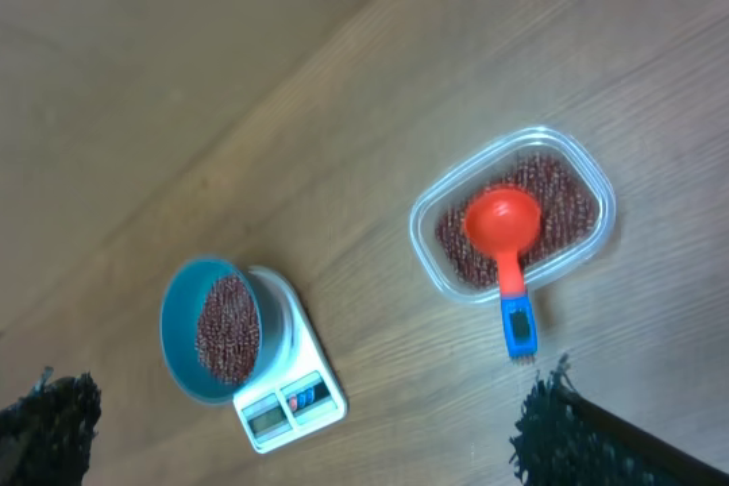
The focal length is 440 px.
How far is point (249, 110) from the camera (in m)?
0.633
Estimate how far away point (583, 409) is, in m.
0.078
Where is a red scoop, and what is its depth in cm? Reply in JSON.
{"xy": [502, 213], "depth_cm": 38.9}
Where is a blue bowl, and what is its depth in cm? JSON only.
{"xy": [203, 270], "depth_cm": 54.5}
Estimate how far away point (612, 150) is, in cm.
39.3
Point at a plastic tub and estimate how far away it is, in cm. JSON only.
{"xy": [536, 139], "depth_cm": 36.6}
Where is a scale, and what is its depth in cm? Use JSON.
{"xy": [289, 402], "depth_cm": 54.1}
